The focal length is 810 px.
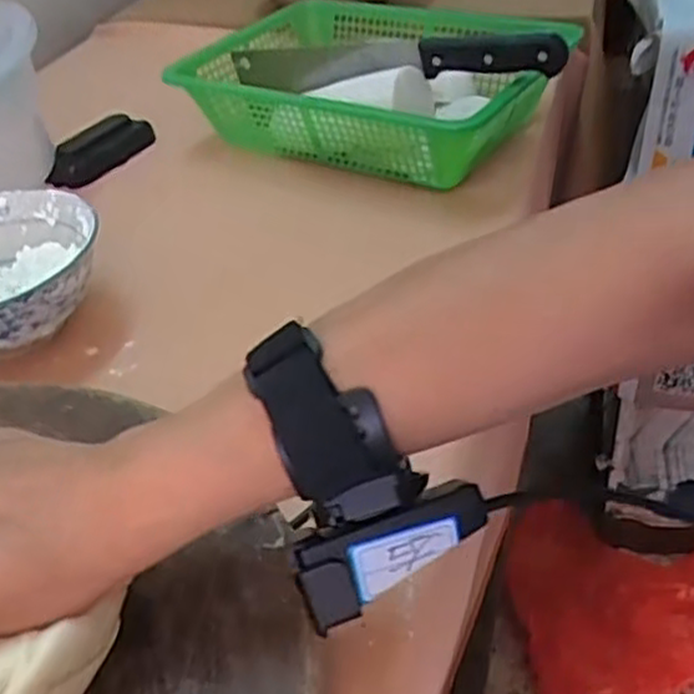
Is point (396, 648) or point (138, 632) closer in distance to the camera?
point (138, 632)

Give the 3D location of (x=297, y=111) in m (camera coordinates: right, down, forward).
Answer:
(-0.039, -0.185, 0.642)

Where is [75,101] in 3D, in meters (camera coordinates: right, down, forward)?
(-0.349, -0.315, 1.053)

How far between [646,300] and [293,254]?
323 millimetres

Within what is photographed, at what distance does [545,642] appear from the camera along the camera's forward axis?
107.8 cm

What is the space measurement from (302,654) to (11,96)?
0.547m

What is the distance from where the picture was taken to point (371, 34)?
81.3cm

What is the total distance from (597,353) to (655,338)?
0.060ft

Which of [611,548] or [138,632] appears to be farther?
[611,548]

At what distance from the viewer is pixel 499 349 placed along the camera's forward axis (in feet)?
0.853

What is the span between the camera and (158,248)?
589mm

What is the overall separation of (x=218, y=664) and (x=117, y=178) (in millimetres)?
510

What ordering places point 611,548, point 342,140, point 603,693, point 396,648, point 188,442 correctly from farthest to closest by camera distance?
1. point 611,548
2. point 603,693
3. point 342,140
4. point 396,648
5. point 188,442

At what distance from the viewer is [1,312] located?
46.3cm

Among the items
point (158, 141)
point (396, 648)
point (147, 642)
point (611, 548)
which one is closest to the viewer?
point (147, 642)

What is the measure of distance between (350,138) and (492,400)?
41.5 cm

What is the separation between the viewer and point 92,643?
0.909ft

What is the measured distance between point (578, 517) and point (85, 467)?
101.7 cm

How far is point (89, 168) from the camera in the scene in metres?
0.712

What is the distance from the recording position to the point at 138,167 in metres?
0.744

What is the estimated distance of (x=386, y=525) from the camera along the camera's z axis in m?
0.287

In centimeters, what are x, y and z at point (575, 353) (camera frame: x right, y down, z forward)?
(7.3, 0.2, 25.9)

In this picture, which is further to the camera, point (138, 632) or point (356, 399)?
point (138, 632)
